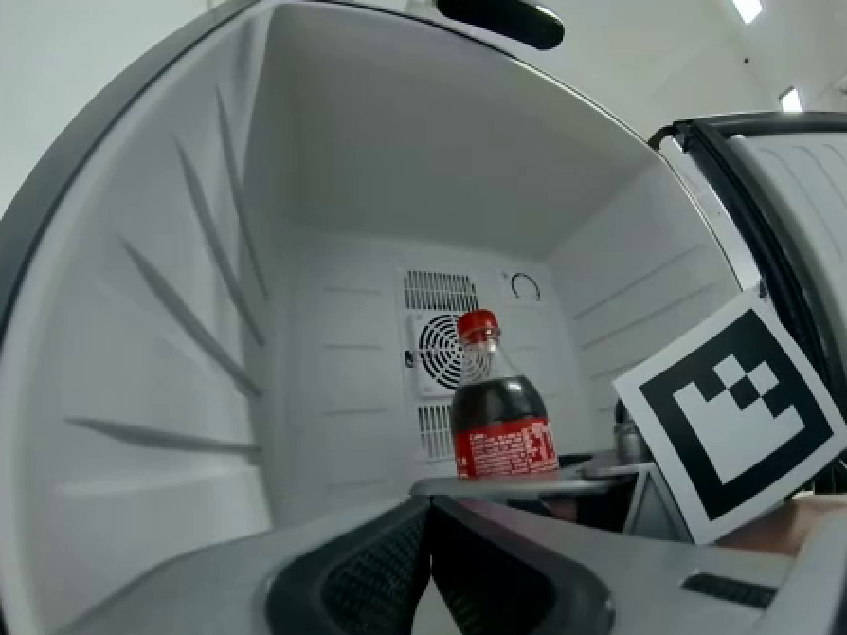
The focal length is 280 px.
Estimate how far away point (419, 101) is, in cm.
16.7
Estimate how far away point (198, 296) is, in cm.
8.6
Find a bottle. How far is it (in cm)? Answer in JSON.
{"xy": [499, 419], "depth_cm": 15.3}
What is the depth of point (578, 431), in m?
0.321
